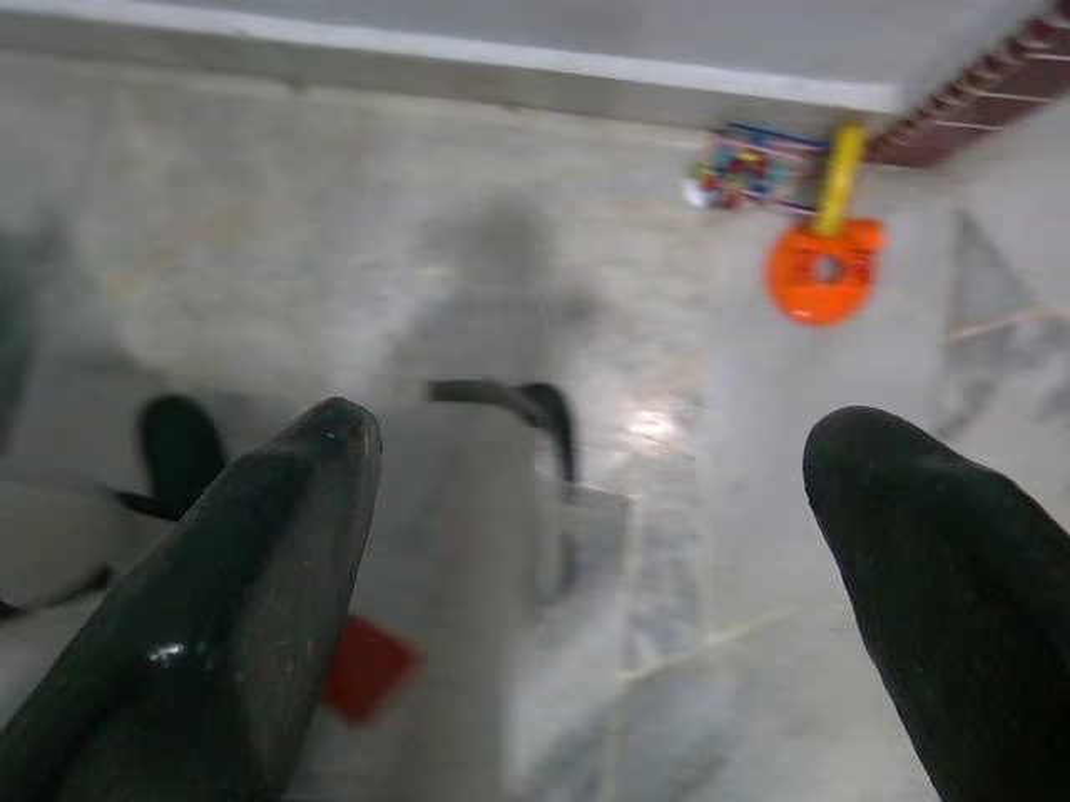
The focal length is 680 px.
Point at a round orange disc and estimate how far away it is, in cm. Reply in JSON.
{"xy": [820, 276], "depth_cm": 57.4}
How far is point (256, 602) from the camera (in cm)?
6.1
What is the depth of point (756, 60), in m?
0.480
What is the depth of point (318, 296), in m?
0.629
